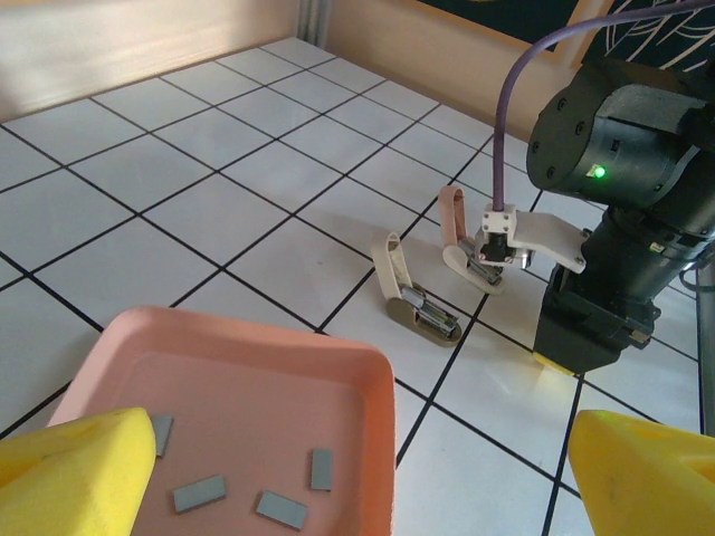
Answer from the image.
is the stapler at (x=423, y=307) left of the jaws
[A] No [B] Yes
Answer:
[A]
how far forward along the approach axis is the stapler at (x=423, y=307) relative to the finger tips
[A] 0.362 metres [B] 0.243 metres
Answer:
[B]
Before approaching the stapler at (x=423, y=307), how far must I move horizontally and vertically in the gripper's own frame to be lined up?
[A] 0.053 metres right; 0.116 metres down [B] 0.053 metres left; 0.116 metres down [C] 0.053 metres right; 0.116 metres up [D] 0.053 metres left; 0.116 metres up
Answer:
[A]
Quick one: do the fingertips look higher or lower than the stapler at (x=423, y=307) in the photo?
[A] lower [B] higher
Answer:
[A]
